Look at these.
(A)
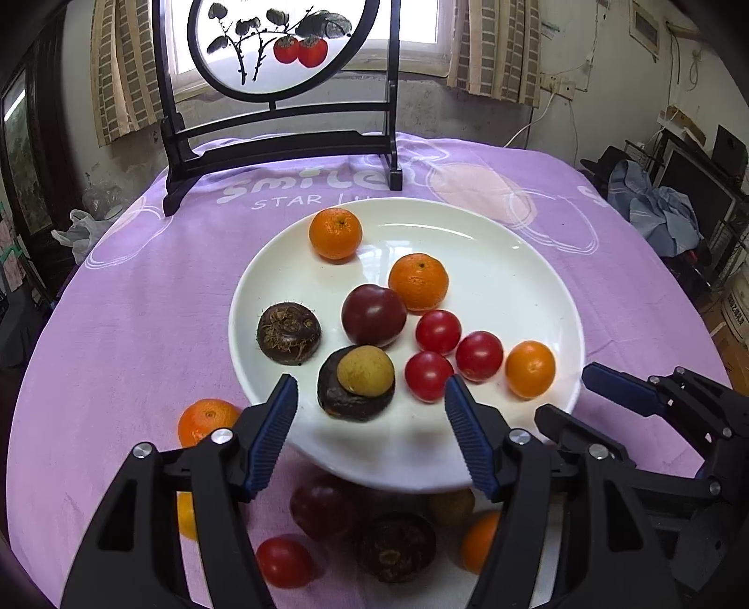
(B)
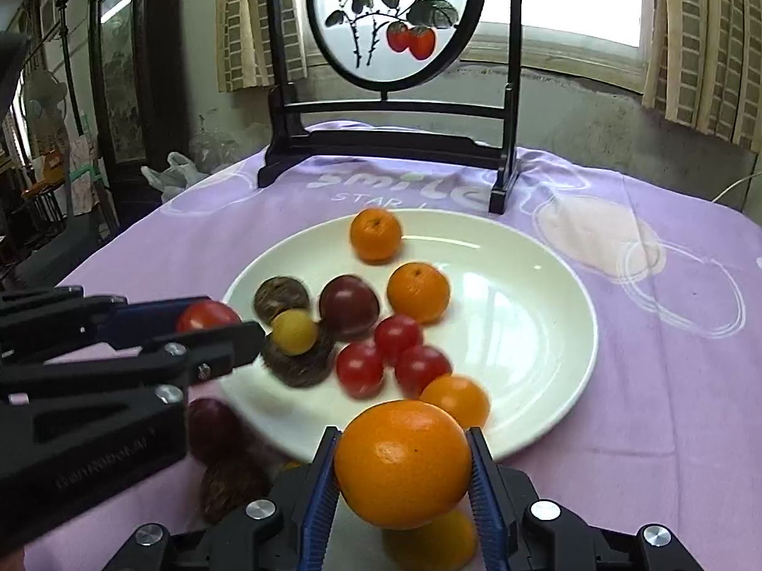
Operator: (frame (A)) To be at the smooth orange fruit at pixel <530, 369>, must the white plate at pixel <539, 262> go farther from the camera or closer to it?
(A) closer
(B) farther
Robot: A
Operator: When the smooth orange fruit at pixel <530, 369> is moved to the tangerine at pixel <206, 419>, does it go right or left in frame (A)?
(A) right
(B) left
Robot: B
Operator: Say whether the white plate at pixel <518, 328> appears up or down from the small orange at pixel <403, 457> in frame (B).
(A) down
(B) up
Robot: B
